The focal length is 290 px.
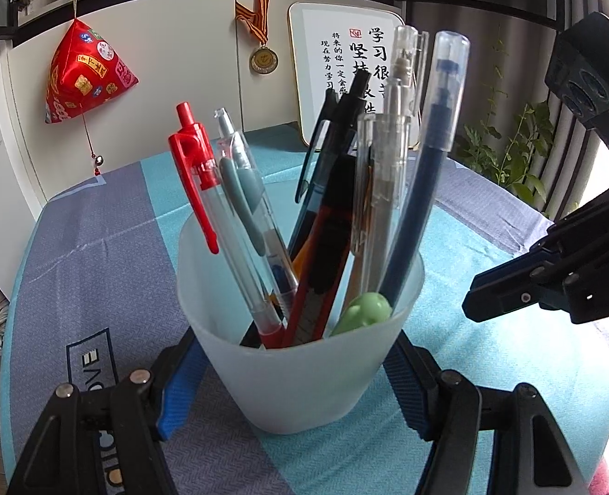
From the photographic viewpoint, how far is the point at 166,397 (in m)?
0.067

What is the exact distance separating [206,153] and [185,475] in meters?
0.141

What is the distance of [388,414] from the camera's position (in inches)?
4.82

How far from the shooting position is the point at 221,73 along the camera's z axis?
52.3cm

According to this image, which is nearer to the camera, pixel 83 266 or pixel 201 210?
pixel 201 210

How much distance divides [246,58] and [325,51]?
0.969ft

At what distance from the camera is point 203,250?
0.299ft

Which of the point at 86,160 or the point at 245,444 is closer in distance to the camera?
the point at 245,444

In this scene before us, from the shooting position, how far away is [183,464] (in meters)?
0.097

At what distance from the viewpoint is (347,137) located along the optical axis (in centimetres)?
8.5

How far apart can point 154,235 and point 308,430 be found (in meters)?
0.205

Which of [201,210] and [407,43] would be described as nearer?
[407,43]

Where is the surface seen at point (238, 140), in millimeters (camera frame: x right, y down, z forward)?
(-22, -36, 89)

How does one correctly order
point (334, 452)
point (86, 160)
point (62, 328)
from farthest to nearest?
point (86, 160) > point (62, 328) > point (334, 452)

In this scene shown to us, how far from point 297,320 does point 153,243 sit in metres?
0.187

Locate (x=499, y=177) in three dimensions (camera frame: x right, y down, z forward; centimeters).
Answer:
(43.8, -15.6, 51.4)

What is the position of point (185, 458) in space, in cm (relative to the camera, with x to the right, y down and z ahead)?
(-5.6, 10.2, 10.0)

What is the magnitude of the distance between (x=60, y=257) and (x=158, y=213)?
11.7cm

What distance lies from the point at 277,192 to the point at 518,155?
722mm

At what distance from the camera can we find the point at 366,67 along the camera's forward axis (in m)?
0.348

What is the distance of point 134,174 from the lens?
0.331m

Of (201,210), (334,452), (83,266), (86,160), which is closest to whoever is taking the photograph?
(201,210)

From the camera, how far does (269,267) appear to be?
9.5 centimetres
